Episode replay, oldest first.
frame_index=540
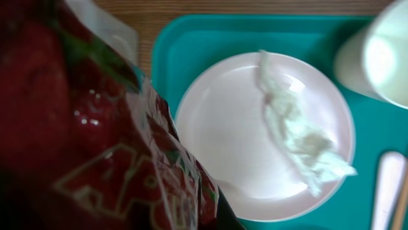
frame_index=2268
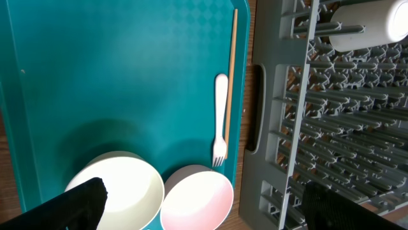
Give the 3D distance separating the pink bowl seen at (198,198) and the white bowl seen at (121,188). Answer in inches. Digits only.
5.2
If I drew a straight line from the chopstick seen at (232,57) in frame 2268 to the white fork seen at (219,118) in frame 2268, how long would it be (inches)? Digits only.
3.8
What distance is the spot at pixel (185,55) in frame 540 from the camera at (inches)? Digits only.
9.8
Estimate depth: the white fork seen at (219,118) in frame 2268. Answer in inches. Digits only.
13.3
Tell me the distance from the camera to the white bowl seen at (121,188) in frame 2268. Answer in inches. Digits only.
11.9
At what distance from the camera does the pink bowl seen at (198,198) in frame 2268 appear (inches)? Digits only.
14.3
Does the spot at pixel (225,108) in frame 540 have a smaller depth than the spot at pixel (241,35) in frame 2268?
Yes
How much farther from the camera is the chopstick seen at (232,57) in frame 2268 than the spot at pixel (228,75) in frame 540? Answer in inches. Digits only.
3.8
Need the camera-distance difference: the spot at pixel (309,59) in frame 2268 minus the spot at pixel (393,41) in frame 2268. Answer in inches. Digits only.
-1.8
